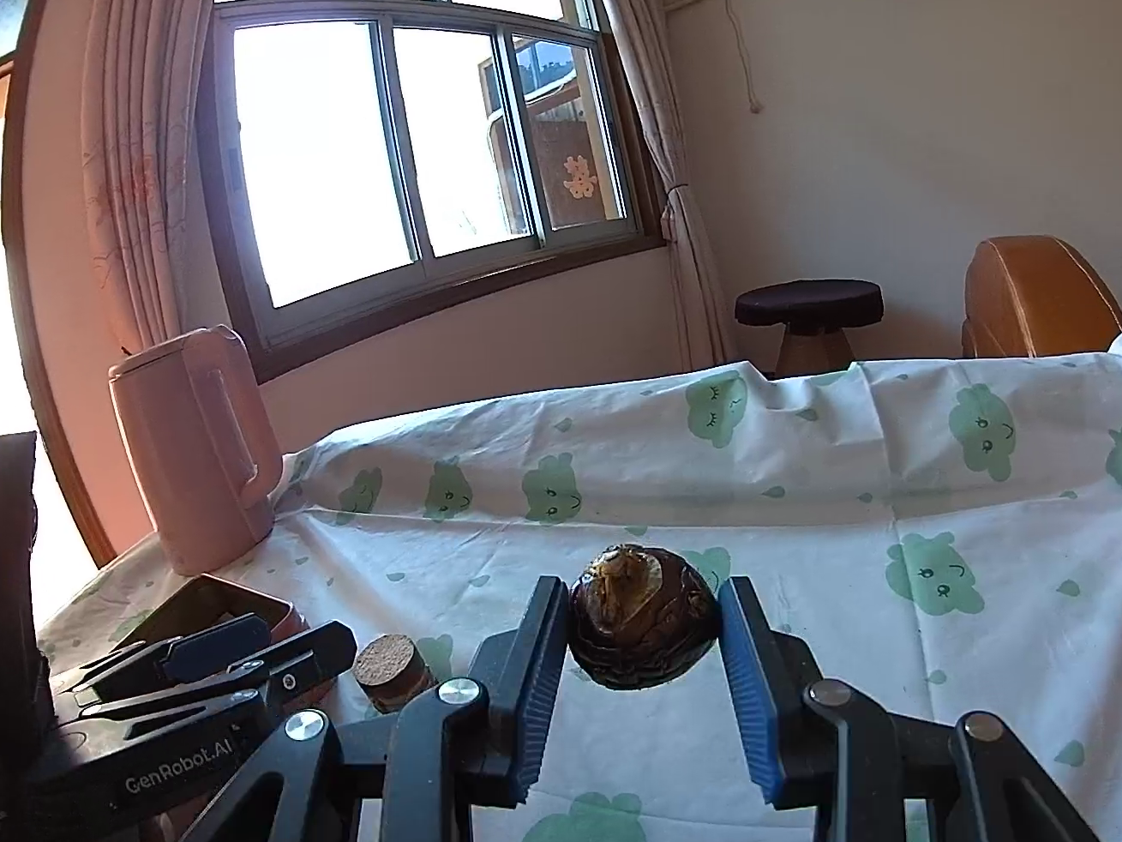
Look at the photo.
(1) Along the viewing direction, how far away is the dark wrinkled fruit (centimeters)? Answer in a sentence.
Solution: The camera's distance to the dark wrinkled fruit comes out to 11.2 cm.
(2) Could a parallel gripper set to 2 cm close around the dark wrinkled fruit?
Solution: no
